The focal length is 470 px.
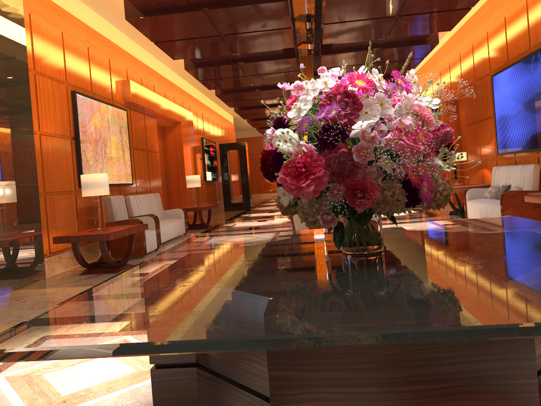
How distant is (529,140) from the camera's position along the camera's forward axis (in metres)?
7.21

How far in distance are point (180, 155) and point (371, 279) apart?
457 inches

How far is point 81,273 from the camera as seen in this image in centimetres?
608

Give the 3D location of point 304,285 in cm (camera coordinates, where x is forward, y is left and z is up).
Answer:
(115, -8, -25)

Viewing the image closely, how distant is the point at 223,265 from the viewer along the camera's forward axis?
1538 millimetres

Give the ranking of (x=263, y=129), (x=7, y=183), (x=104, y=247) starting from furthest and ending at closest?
(x=263, y=129) → (x=104, y=247) → (x=7, y=183)

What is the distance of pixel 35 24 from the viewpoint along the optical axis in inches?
244

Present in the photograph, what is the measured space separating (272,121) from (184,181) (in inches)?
260

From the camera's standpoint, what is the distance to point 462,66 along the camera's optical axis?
33.4 ft

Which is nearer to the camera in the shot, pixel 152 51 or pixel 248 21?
pixel 248 21

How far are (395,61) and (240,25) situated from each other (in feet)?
14.1

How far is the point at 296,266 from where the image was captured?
1.41 m

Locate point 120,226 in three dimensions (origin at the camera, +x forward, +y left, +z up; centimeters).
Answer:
(654, 209, -59)

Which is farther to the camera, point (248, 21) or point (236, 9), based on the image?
point (248, 21)

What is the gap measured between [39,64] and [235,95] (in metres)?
6.41

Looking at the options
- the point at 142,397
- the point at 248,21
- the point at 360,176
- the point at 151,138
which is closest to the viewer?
the point at 360,176

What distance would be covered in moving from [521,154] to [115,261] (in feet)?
21.3

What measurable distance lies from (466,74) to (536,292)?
10054 mm

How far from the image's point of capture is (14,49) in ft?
18.4

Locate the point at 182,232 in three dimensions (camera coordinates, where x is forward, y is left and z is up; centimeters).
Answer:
(948, 178, -97)

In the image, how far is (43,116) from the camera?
622 centimetres

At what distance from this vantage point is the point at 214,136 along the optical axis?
17.4m

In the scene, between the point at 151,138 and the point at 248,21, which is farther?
the point at 151,138
